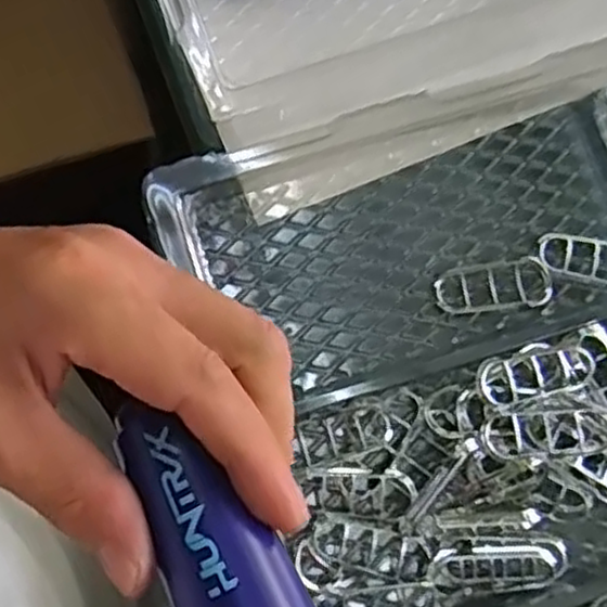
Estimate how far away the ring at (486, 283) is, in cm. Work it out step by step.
Edge pixels: (434, 296), (554, 279)
Physical size ≈ 5.6 cm
Size in pixels = sqrt((554 - 434)^2 + (296 - 279)^2) = 121 px
Focal length ≈ 790 px
Depth = focal length * physical size / size in pixels = 790 * 5.6 / 121 = 36.6 cm
